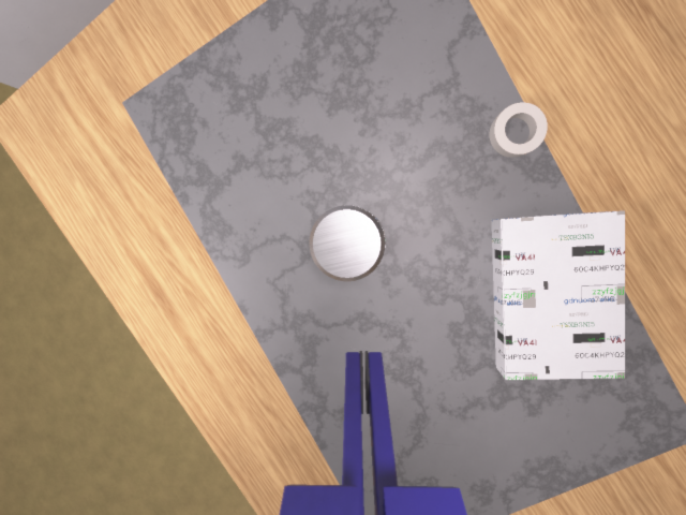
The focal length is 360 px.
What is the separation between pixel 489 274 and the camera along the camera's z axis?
41.1 centimetres

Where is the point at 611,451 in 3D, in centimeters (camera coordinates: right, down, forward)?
(31.1, 22.4, 41.4)

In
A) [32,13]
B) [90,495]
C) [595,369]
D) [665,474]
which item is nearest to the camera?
[595,369]

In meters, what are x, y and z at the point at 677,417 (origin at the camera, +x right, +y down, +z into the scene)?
(0.377, 0.180, 0.402)

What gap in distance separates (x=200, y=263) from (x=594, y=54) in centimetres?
50.4

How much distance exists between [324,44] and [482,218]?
269 millimetres

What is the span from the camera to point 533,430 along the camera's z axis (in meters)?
0.42

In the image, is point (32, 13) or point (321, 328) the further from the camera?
point (32, 13)

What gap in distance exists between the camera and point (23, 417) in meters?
1.40

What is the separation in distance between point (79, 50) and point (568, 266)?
0.62m

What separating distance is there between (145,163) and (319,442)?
41.6cm

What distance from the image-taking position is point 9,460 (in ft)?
4.67

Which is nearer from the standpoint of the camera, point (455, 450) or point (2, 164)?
point (455, 450)

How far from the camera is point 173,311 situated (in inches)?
18.21

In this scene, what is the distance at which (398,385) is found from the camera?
1.431 feet

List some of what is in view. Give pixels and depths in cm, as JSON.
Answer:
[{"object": "can", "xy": [347, 243], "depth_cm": 30.4}, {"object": "book", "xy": [560, 296], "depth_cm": 37.2}]

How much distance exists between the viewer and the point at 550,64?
1.258 ft

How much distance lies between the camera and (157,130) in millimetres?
441
